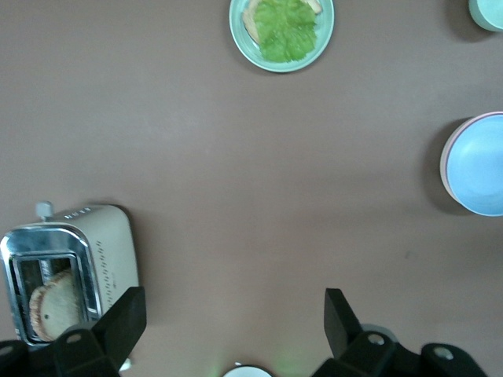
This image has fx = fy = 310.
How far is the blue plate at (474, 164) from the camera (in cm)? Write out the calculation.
Actual span: about 18.4 cm
Opposite edges: (474, 118), (474, 211)
Apparent span = 211 - 118 = 93 px
Depth = focal length * actual span / apparent span = 310 * 18.4 / 93 = 61.3 cm
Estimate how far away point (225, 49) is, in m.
0.605
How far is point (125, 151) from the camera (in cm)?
63.9
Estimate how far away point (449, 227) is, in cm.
65.7
